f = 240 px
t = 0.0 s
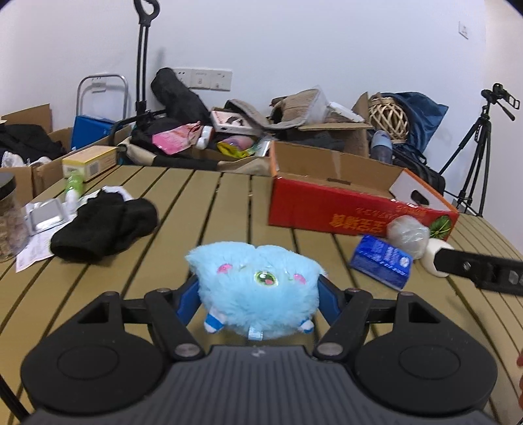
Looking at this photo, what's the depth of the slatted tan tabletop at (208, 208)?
The distance from the camera to the slatted tan tabletop at (208, 208) is 36.4 centimetres.
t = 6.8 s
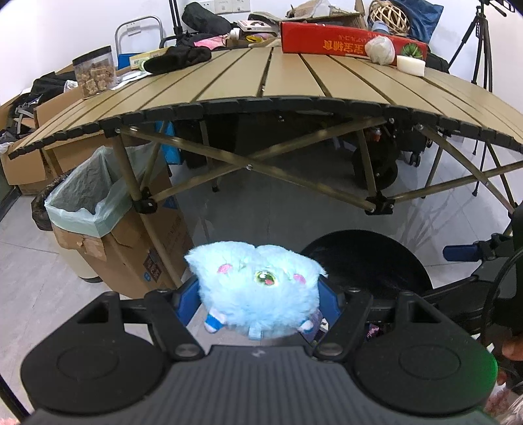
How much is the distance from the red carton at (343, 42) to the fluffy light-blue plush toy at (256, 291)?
The actual distance between the red carton at (343, 42) and the fluffy light-blue plush toy at (256, 291) is close to 51.6 centimetres.
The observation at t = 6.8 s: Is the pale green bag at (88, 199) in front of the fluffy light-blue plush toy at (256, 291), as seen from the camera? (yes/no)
No.
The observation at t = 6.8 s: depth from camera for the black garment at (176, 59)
Along the camera's viewing axis, the black garment at (176, 59) is 34.4 centimetres out.
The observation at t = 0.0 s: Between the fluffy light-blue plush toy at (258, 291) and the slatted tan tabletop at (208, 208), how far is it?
From the slatted tan tabletop at (208, 208) to the fluffy light-blue plush toy at (258, 291) it is 25.9 centimetres.
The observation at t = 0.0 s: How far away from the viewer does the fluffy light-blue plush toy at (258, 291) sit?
Seen from the camera, the fluffy light-blue plush toy at (258, 291) lies at a depth of 12.2 centimetres.
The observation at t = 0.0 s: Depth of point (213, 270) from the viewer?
Measured from the camera, point (213, 270) is 13.1 centimetres away.
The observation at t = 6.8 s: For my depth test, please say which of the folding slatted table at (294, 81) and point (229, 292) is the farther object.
Comparing the folding slatted table at (294, 81) with point (229, 292), the object at greater depth is the folding slatted table at (294, 81).
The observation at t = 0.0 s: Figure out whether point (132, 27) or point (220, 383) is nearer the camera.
From the camera's viewpoint, the closer of point (220, 383) and point (132, 27) is point (220, 383).
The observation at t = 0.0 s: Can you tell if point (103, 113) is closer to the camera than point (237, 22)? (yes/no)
No.
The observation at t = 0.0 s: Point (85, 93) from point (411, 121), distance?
The Euclidean distance from point (85, 93) to point (411, 121) measures 148.7 centimetres.
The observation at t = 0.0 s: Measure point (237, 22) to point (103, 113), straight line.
A string stretched from point (237, 22) to point (103, 113) would measure 73.6 centimetres.
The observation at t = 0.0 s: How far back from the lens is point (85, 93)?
From the lens, point (85, 93) is about 85.4 centimetres away.
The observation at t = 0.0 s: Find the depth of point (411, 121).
Seen from the camera, point (411, 121) lies at a depth of 79.5 centimetres.
